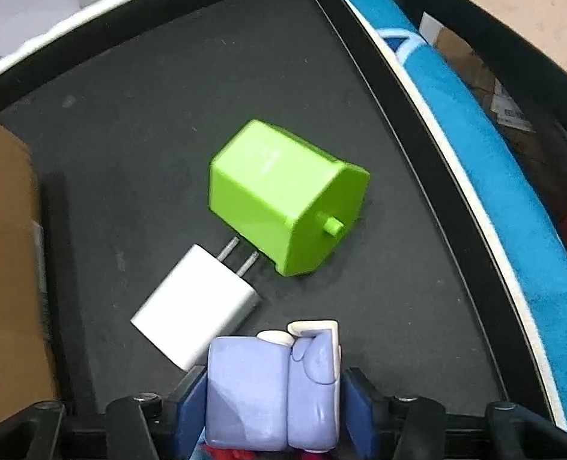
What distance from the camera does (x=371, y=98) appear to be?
24.2cm

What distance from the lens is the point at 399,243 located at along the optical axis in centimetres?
20.8

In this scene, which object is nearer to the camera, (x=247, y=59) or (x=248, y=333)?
(x=248, y=333)

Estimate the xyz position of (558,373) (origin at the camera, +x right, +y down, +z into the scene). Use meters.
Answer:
(0.121, 0.060, 0.161)

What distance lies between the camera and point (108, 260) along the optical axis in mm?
231

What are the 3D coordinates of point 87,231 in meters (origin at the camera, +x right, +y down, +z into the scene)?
(-0.112, -0.001, 0.242)

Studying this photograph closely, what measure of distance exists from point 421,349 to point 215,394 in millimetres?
102

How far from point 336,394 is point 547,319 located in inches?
4.49

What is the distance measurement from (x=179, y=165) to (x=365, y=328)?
0.444 feet

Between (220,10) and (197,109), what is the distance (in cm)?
9.3

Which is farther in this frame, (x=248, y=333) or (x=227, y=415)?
(x=248, y=333)

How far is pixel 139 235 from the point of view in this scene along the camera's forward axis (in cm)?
23.4

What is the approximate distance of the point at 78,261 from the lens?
0.770ft

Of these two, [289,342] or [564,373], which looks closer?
[289,342]

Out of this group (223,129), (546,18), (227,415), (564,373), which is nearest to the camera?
(227,415)

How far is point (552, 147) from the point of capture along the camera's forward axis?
263mm

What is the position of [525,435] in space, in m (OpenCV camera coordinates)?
(0.049, 0.040, 0.074)

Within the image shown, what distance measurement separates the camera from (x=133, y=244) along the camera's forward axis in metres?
0.232

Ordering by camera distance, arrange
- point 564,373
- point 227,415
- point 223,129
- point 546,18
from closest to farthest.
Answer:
point 227,415
point 564,373
point 223,129
point 546,18

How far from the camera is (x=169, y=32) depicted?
0.973ft

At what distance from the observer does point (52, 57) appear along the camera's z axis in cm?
29.0

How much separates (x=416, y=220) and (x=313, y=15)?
0.160 m

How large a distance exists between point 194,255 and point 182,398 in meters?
0.101
